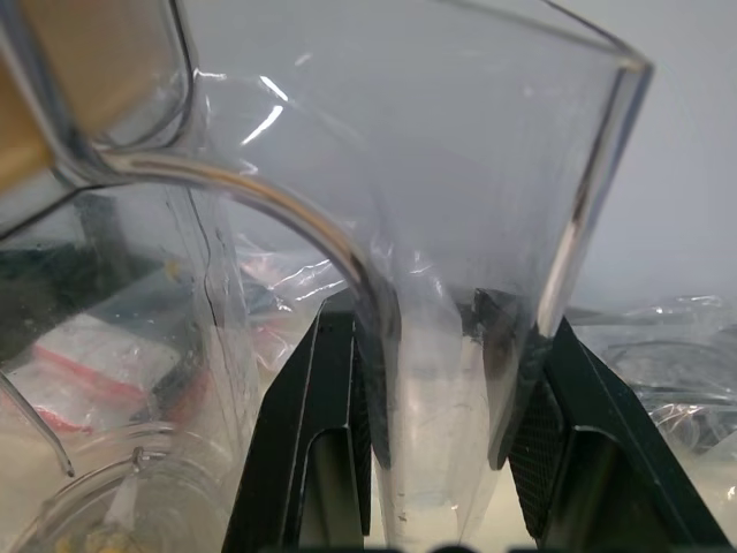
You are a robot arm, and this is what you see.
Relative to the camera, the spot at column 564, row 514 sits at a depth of 6.5 centimetres.
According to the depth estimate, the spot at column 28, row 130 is 9.8 centimetres from the camera.
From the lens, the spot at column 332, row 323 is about 7.0 centimetres away.
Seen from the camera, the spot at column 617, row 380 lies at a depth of 6.9 centimetres.
